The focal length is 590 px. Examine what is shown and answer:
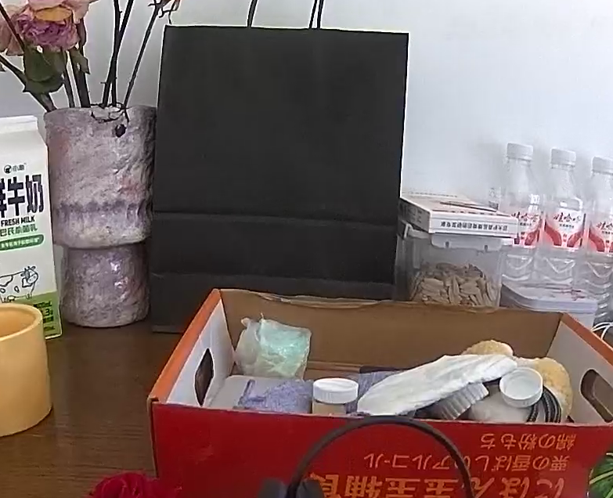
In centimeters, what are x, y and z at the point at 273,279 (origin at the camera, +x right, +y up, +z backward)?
(-3.5, -3.2, -61.5)

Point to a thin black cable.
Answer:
(389, 420)

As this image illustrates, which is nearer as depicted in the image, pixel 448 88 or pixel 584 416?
pixel 584 416

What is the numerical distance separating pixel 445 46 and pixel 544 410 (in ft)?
1.579

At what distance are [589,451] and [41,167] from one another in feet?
1.757

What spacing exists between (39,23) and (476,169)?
1.716 feet

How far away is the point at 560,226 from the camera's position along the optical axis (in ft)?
2.222

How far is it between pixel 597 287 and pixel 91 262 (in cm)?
62.0

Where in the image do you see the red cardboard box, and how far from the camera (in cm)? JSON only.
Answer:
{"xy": [413, 468], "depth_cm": 30.1}

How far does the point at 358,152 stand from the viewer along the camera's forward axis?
23.29 inches

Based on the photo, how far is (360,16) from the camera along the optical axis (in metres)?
0.674

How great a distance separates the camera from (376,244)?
609 millimetres

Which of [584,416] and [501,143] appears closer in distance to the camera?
[584,416]

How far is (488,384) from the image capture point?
386 millimetres

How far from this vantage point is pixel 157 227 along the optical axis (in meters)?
0.602

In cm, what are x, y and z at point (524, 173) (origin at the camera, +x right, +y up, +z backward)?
(26.7, 10.0, -68.8)

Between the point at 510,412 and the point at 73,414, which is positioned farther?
the point at 73,414

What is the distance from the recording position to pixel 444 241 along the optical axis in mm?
587

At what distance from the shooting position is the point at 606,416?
1.302 ft
